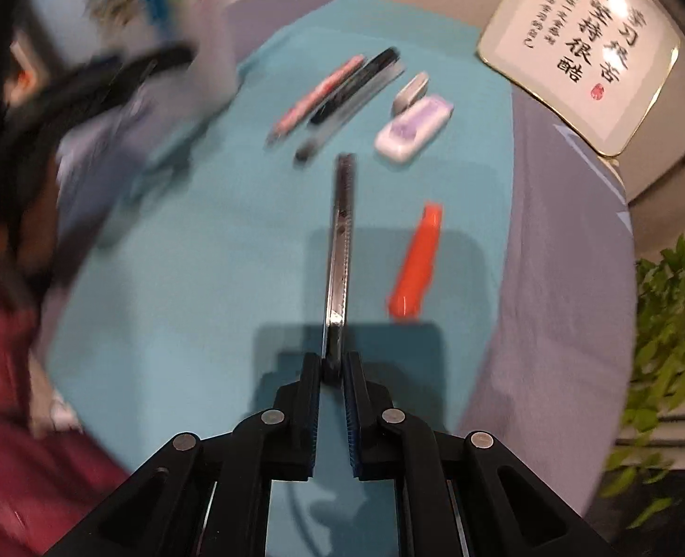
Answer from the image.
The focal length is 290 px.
- Measure how far the purple correction tape near [415, 124] and point [402, 307] are from each other. Report lengths in centimeters. Number only.
= 11
- Which is farther out, point [117, 212] or the white eraser near [409, 88]?
= white eraser near [409, 88]
- How far from the camera would you say the purple correction tape near [415, 124] is, in centimeters? Number only.
= 16
- please estimate depth for the pink patterned pen near [315, 98]
Report lengths in centimeters. Number only.
= 17
- Straight-line distance, the white eraser near [409, 88] to the pink patterned pen near [315, 98], in centimeters? Number only.
= 7
- Say how far point [523, 216] is from point [538, 108]. Report lengths in centimeters. Number only.
= 16
- How far is point [523, 216] from where the picture was taken, in centimeters? Number only.
= 16
